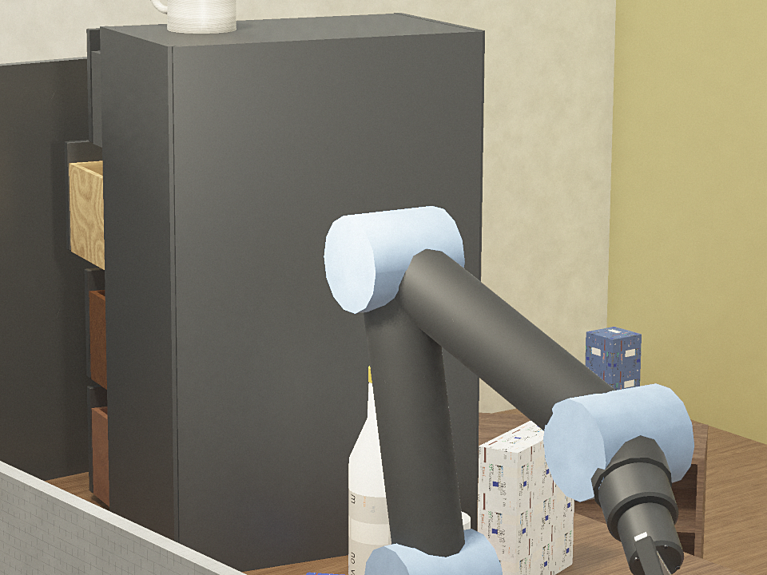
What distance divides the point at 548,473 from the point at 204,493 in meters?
0.433

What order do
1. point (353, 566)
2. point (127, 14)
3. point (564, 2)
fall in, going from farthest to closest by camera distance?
point (564, 2)
point (127, 14)
point (353, 566)

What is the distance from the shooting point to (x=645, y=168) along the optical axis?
23.249ft

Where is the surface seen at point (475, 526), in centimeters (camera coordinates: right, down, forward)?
(12.4, 32.1, 314.4)

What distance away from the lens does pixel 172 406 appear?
290.7cm

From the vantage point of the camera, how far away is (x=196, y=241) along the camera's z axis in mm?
2873

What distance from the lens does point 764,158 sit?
6667 mm

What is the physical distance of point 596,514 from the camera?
4.416 meters

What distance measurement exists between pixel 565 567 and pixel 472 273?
0.399 metres

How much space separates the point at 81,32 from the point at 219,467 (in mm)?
3283

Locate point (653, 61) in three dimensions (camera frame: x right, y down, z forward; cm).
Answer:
(80.8, -67.4, 699.6)

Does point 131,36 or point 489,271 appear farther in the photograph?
point 489,271

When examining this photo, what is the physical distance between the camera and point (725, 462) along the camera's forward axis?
6.622 metres

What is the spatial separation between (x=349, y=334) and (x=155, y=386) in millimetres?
256

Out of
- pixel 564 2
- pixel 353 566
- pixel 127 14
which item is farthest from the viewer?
pixel 564 2

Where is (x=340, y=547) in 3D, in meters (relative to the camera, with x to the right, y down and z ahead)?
(-0.056, 0.339, 3.052)

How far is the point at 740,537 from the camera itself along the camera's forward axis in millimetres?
5985

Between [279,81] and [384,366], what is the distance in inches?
18.40

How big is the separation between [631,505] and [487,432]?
2.110 m

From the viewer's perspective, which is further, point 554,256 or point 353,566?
point 554,256

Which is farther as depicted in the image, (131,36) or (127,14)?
(127,14)

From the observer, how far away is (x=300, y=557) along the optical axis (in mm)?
3027

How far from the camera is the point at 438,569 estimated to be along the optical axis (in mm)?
2572
